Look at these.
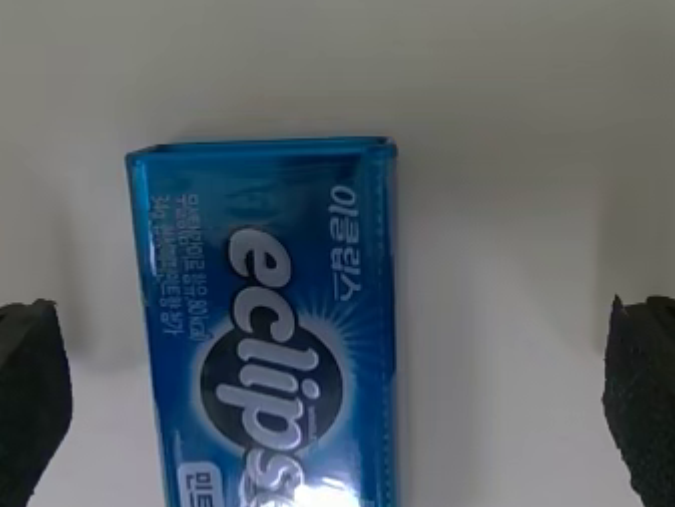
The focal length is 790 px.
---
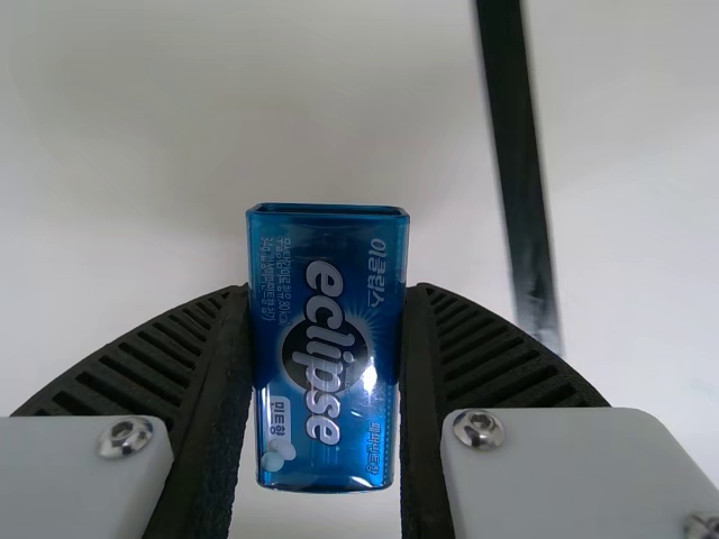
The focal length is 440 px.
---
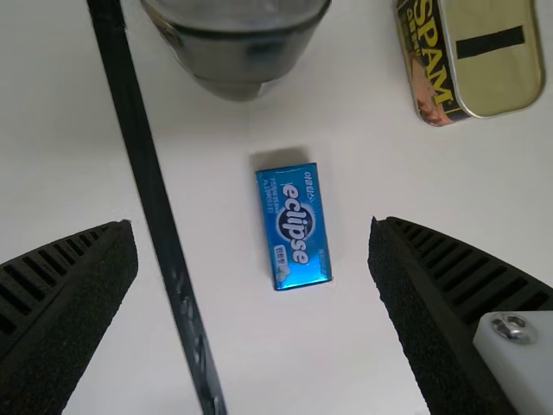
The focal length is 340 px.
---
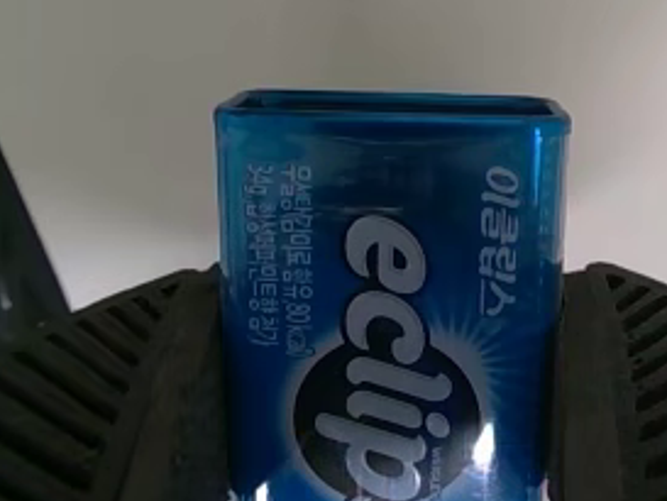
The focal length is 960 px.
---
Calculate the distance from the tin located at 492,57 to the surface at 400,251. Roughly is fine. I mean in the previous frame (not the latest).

I'd say 17 centimetres.

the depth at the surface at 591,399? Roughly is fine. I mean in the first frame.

14 centimetres.

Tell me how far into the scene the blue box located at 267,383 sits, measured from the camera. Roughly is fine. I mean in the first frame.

Estimated at 12 centimetres.

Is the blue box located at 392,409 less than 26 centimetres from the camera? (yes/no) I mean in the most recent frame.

yes

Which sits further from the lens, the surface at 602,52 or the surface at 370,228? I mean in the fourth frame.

It would be the surface at 602,52.

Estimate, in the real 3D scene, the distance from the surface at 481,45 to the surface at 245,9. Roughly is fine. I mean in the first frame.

Approximately 4 centimetres.

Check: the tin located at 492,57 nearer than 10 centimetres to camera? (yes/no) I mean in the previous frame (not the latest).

no

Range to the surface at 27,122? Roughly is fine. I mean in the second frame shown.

Its depth is about 16 centimetres.

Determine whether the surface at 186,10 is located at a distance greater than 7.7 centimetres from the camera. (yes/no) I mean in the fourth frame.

yes

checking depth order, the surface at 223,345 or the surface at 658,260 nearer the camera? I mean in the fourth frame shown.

The surface at 223,345, by the look of it.

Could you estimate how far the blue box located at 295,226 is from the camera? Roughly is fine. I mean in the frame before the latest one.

The depth is 21 centimetres.

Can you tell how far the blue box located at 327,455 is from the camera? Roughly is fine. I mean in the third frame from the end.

Around 11 centimetres.

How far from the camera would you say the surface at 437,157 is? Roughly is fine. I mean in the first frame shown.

13 centimetres, roughly.

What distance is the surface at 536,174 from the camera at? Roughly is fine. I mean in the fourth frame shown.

Looks like 10 centimetres.

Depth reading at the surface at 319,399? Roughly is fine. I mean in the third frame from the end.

About 11 centimetres.

